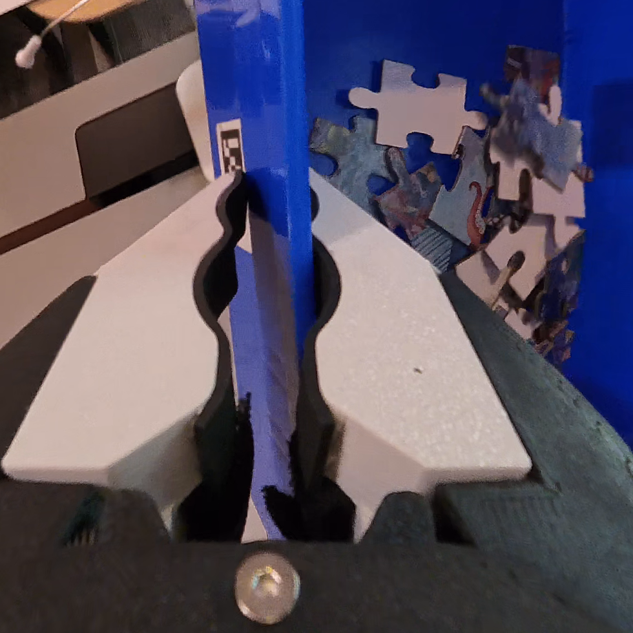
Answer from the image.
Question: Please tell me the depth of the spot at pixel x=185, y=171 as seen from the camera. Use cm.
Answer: Approx. 41.4 centimetres

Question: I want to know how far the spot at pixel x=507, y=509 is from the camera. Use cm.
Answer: Approx. 6.6 centimetres

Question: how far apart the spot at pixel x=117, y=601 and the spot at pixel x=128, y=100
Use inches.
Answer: Approx. 19.8 inches

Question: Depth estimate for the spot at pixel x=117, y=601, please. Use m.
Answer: Approx. 0.052 metres

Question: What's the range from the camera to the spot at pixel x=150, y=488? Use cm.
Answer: Approx. 7.0 centimetres

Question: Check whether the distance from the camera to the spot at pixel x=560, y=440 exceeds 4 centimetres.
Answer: Yes

